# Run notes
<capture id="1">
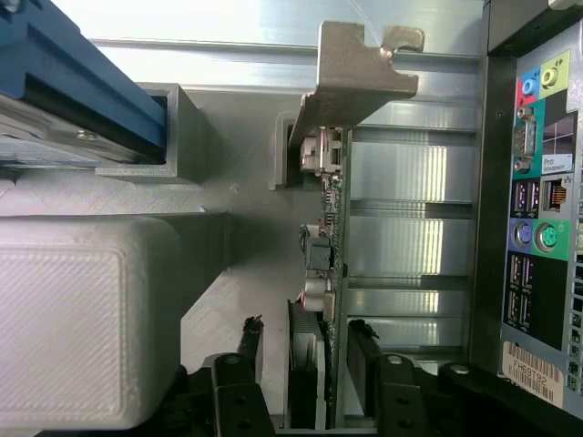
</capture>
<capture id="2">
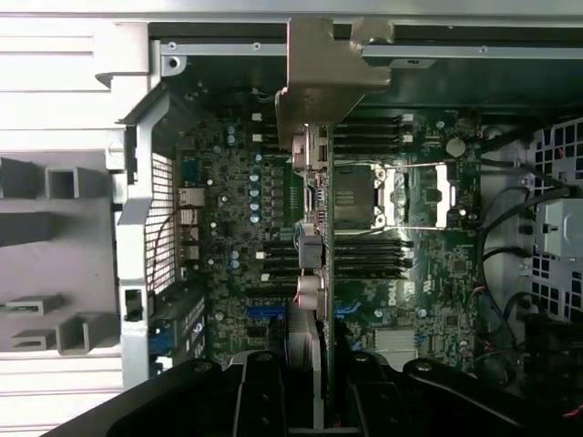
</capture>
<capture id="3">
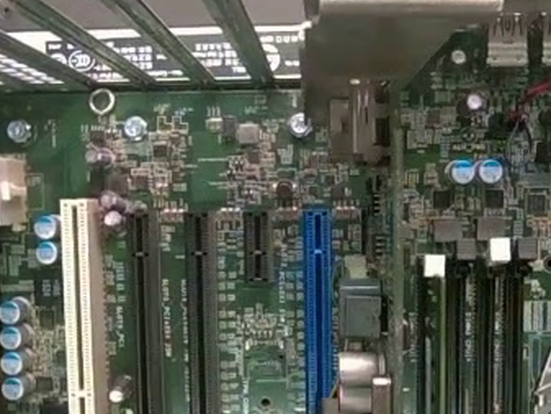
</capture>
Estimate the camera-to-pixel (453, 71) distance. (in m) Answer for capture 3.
The z-distance from the camera to pixel (453, 71) is 0.22 m.
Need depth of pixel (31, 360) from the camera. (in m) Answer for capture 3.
Looking through the camera, pixel (31, 360) is about 0.23 m away.
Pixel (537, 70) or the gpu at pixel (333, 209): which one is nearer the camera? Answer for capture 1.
Of pixel (537, 70) and the gpu at pixel (333, 209), nearest the camera position is the gpu at pixel (333, 209).
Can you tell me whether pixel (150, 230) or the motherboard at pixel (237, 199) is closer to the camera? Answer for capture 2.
Out of pixel (150, 230) and the motherboard at pixel (237, 199), closest to the camera is pixel (150, 230).
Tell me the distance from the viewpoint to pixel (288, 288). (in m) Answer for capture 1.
Pixel (288, 288) lies at roughly 0.19 m from the camera.
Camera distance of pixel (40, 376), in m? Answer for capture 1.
The depth of pixel (40, 376) is 0.05 m.
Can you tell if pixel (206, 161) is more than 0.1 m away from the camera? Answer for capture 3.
Yes
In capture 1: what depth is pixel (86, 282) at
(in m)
The depth of pixel (86, 282) is 0.05 m.
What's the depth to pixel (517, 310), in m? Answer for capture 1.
In camera coordinates, pixel (517, 310) has a depth of 0.17 m.
